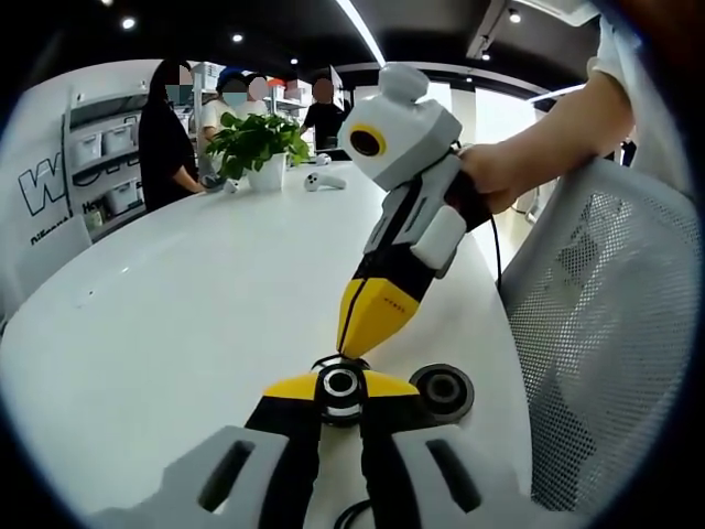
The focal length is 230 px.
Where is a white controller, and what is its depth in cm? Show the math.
Location: (314, 181)
Edge pixels: (304, 181), (345, 181)
Apparent size = 345 − 304 = 41 px
Physical size ≈ 12.5 cm
Distance from the camera = focal length × physical size ÷ apparent size = 230 × 12.5 ÷ 41 = 70.1 cm
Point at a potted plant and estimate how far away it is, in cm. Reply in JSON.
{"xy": [256, 143], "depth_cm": 61.4}
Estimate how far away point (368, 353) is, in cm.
16.3
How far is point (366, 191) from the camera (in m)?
0.650
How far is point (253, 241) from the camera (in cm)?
35.5
